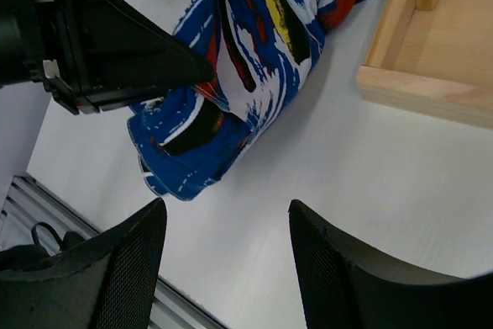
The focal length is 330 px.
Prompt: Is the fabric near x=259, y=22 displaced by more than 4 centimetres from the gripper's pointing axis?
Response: no

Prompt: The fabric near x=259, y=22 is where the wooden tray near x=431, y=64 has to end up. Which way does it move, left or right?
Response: left

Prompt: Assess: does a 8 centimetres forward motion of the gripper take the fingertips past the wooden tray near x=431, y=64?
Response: no

